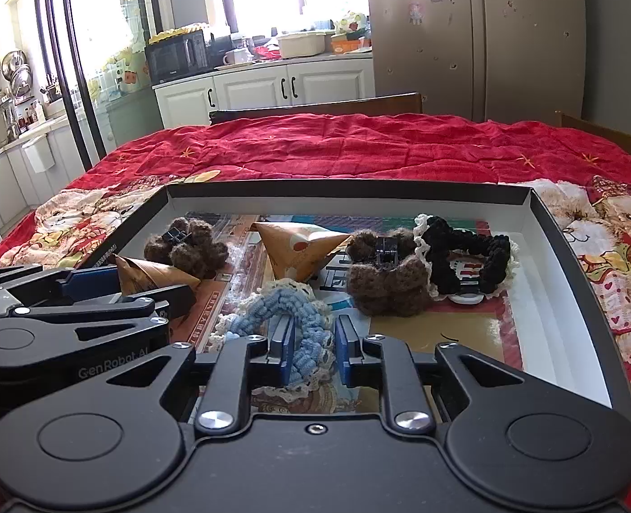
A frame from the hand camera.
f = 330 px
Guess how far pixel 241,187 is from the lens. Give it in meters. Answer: ~0.278 m
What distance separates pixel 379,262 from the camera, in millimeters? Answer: ~181 mm
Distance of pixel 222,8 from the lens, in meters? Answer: ~1.737 m
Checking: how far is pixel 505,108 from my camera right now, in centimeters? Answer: ~108.4 cm
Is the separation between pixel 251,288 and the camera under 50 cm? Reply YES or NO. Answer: YES
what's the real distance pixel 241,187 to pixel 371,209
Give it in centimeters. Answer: ~11.1 cm
